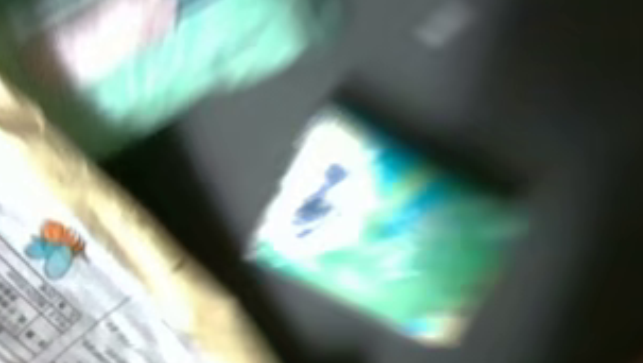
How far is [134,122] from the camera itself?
21.1 cm

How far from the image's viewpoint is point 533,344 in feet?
0.824

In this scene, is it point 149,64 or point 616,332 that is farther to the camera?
point 616,332

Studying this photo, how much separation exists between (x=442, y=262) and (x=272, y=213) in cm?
5.5

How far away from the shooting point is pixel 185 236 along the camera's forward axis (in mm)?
241

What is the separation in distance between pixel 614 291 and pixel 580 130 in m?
0.063

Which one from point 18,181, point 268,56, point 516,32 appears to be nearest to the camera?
point 18,181

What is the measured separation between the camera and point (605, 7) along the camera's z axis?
0.770ft

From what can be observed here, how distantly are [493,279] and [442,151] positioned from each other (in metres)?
0.051

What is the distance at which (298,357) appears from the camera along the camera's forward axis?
24.7 cm

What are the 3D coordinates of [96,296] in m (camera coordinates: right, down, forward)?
(-0.064, 0.033, 0.203)

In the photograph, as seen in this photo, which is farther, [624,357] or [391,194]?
[624,357]

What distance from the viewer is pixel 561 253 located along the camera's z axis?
0.809ft

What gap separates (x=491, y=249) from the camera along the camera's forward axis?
217mm

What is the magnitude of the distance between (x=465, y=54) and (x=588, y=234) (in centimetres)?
8.1

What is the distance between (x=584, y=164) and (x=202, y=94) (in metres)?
0.136

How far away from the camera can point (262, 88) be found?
0.234 m

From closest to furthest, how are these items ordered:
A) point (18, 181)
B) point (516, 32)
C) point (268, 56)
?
point (18, 181), point (268, 56), point (516, 32)

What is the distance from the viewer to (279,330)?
0.804 ft

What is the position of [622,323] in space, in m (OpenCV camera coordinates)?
(0.116, 0.054, 0.251)

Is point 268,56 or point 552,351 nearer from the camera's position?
point 268,56

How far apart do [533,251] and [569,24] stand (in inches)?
3.21

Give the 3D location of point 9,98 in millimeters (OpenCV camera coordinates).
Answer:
(-77, -20, 181)
